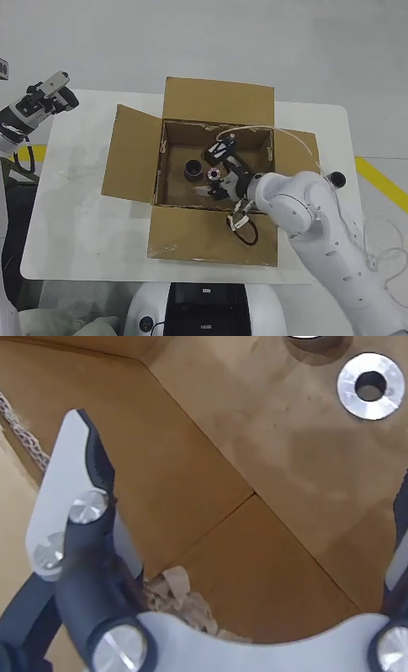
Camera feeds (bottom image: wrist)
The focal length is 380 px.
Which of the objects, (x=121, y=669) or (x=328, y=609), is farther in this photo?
(x=328, y=609)

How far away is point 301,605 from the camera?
0.755 feet

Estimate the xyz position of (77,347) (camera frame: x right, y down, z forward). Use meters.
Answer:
(-0.081, -0.096, 0.237)

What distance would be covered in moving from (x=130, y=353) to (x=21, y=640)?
23.6cm

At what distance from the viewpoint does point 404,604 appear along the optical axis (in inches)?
2.67

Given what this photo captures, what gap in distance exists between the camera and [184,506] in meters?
0.21

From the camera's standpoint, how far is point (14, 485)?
0.533 ft

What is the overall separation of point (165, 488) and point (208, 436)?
9.5 centimetres

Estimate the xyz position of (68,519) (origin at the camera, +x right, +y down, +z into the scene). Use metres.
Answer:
(-0.030, 0.003, 0.095)

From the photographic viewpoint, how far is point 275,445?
0.27m

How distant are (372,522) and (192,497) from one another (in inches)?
5.11

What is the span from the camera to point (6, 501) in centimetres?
16.6

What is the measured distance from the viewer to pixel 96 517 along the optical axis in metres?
0.09

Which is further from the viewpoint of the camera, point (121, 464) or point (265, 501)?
point (265, 501)

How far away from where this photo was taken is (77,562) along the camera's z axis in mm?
83

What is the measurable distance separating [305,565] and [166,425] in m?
0.13

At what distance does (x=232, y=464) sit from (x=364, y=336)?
13.5 cm

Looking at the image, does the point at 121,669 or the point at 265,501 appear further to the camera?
the point at 265,501

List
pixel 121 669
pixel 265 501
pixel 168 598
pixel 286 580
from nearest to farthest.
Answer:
1. pixel 121 669
2. pixel 168 598
3. pixel 286 580
4. pixel 265 501

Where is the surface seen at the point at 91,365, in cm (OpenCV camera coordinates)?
(-7.1, -8.4, 23.5)

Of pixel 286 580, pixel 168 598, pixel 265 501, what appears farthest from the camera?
pixel 265 501

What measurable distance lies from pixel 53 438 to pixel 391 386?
0.559 ft

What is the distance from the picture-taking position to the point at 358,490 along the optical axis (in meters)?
0.26
